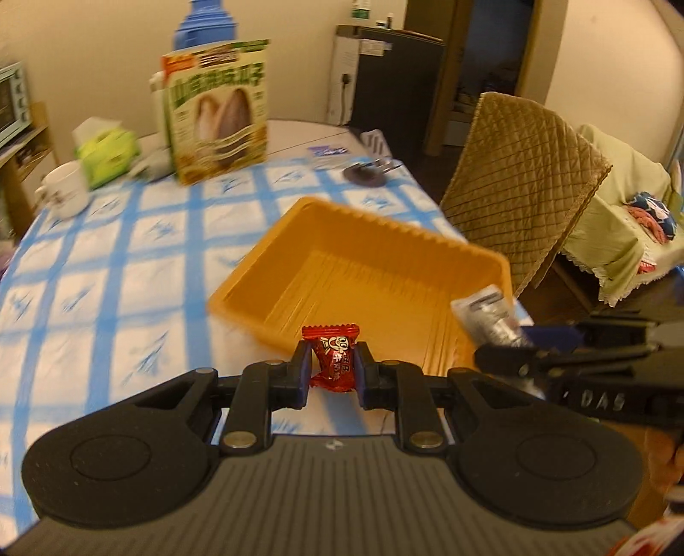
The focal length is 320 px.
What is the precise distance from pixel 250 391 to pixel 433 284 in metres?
0.341

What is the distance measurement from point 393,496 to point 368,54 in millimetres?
1022

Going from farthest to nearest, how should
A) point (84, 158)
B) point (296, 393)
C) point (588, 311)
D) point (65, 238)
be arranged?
point (588, 311) → point (84, 158) → point (65, 238) → point (296, 393)

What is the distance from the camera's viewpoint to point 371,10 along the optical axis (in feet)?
2.834

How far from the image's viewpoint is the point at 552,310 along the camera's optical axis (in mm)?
1410

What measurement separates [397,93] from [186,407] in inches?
41.63

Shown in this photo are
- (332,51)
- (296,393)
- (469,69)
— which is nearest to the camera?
(296,393)

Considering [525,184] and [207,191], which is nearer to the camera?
[207,191]

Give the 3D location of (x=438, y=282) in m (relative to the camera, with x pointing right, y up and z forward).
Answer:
(0.131, -0.014, 0.384)

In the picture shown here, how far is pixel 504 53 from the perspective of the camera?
9.413 ft

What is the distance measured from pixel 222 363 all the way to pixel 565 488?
11.75 inches

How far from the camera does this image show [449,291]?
38.5 centimetres

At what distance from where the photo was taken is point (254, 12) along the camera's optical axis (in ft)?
2.731

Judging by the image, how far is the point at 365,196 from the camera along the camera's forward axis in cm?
53.9

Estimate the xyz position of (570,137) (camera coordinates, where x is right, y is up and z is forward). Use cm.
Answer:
(56.4, 31.6, 55.6)

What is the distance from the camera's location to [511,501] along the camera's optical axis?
0.037 metres

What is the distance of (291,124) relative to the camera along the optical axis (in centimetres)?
79.0

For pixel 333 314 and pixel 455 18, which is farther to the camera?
pixel 455 18

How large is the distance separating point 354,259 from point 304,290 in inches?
3.18

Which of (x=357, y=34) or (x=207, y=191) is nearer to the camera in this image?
(x=207, y=191)

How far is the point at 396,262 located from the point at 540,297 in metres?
1.514

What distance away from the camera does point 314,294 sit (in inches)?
14.40

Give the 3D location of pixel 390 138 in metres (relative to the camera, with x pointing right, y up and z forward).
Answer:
(0.190, 0.445, 1.005)
